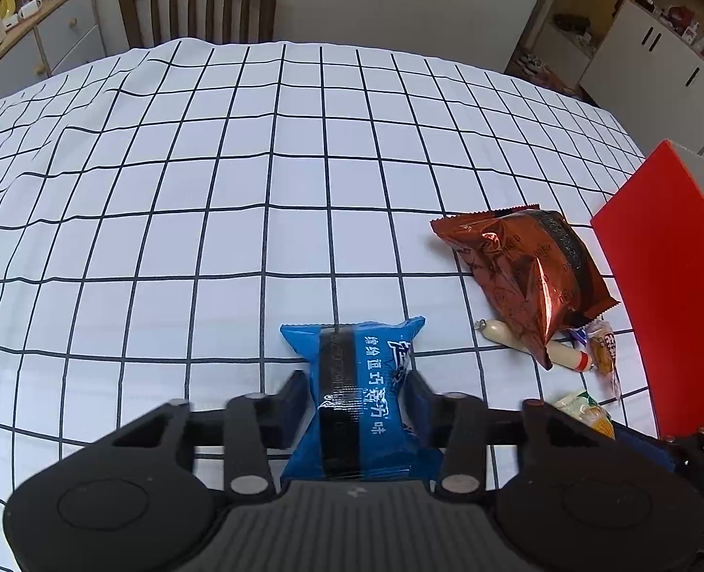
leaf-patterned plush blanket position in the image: No leaf-patterned plush blanket in this image.
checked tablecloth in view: Yes.
